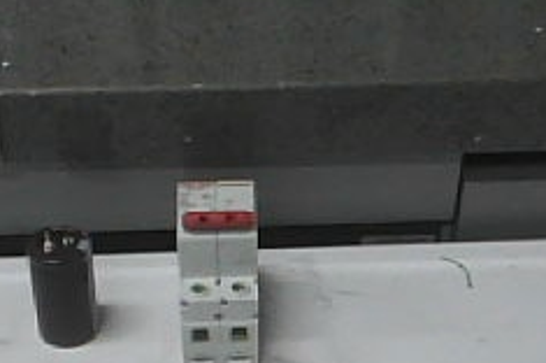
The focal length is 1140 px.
Question: How broad is the dark cylinder @ (59, 252)?
Answer: 2.7 centimetres

Question: If you measured the dark cylinder @ (59, 252) with a tape, what would you get along its longest side?
Answer: 5.7 centimetres

Question: How far away from the viewer does the dark cylinder @ (59, 252) sit?
Answer: 51.1 centimetres

